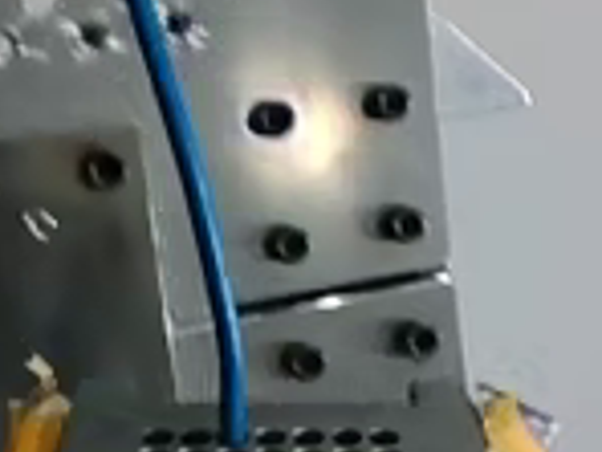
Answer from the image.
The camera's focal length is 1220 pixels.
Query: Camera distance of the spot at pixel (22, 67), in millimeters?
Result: 273 mm
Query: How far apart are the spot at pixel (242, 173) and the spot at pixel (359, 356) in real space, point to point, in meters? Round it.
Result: 0.05 m
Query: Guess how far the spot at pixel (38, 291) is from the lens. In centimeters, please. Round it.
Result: 27 cm
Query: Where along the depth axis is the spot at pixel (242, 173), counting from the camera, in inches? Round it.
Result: 11 in
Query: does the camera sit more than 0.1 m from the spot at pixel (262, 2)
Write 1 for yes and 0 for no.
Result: 1
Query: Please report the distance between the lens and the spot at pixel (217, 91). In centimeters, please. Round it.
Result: 29 cm
